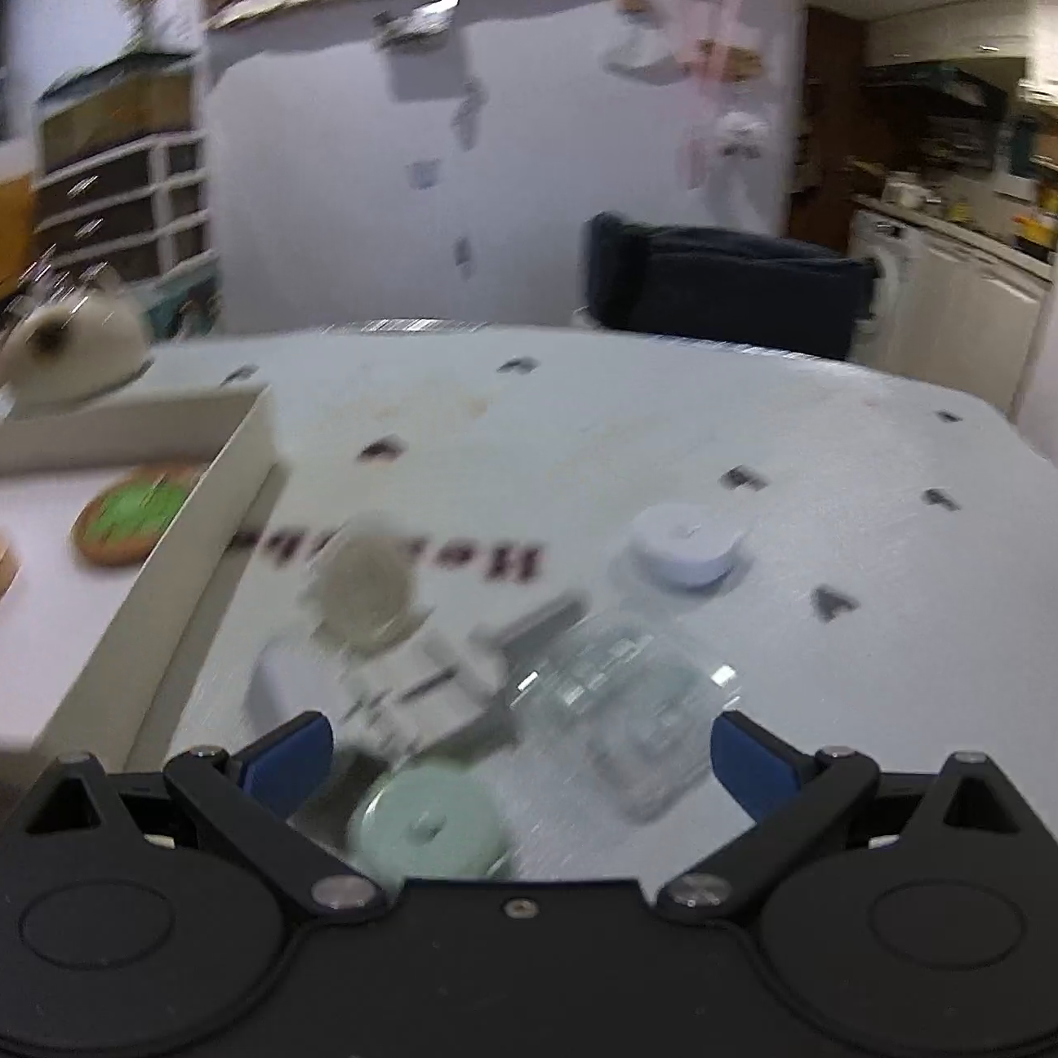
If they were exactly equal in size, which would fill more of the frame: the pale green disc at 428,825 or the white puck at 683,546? the pale green disc
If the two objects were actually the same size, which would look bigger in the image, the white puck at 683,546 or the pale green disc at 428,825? the pale green disc
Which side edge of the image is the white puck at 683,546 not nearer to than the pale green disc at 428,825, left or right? left
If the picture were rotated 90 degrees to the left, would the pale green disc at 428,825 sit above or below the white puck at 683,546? below
